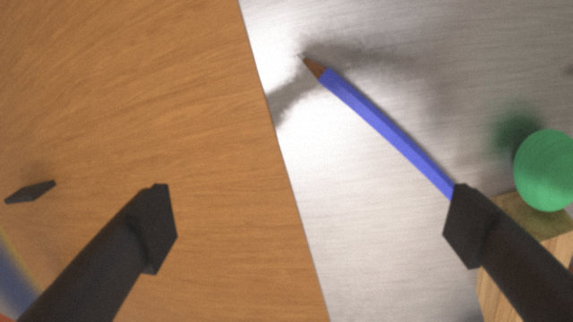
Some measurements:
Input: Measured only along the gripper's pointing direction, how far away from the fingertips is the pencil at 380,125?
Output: I'd say 4.2 cm.
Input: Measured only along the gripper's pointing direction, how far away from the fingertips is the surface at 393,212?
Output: I'd say 5.3 cm.
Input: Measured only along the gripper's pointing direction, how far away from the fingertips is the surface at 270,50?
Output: I'd say 6.0 cm.
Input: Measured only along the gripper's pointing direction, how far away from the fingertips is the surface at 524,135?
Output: I'd say 3.0 cm.
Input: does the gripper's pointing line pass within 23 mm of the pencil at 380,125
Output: No
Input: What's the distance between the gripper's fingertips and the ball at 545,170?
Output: Roughly 10.9 cm.
